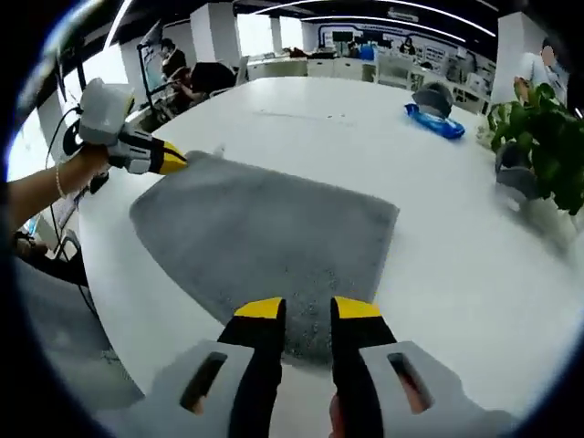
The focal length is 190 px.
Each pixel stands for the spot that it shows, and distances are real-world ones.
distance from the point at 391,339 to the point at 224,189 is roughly 23.0 cm
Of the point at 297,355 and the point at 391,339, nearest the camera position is the point at 391,339.
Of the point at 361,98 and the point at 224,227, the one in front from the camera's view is the point at 224,227.
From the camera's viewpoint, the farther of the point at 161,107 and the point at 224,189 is the point at 161,107.
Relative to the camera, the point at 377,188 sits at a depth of 24.1 cm.
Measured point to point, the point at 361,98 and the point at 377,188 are 45.8 cm apart.
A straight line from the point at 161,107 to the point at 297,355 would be 250.5 cm long.
